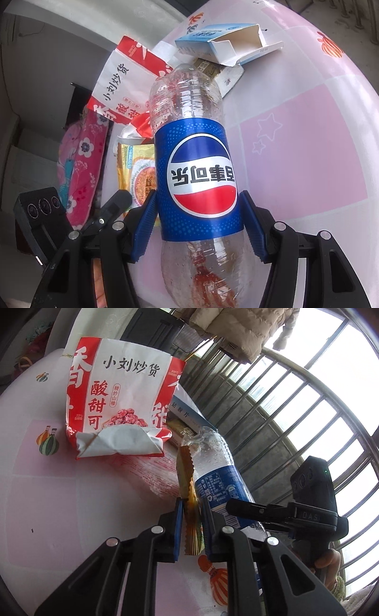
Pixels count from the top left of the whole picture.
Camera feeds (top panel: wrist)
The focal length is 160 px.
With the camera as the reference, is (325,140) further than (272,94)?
No

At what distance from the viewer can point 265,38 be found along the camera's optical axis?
161 mm

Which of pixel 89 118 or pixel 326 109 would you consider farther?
pixel 89 118

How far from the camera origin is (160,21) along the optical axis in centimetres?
65.1

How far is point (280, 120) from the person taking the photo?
0.130m

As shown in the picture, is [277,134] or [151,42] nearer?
[277,134]

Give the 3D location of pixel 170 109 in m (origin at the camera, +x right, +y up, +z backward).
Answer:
(-0.014, 0.033, -0.116)

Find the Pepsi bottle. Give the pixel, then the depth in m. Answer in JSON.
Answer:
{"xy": [193, 171], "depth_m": 0.097}

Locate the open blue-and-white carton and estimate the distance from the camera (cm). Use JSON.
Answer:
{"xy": [223, 42], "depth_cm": 13.3}

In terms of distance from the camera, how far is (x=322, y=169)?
0.093 m

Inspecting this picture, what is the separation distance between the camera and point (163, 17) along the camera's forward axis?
63.6cm

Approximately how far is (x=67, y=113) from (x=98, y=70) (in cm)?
140.3

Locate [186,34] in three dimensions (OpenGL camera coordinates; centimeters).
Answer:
(-1.6, 33.7, -36.6)

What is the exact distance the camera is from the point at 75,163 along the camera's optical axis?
1668 mm

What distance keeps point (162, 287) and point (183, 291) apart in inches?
6.03

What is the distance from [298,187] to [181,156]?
94 millimetres

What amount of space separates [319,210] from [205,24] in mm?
426

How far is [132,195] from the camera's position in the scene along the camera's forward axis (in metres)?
0.166

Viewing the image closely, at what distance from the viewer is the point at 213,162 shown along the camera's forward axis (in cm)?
10.0
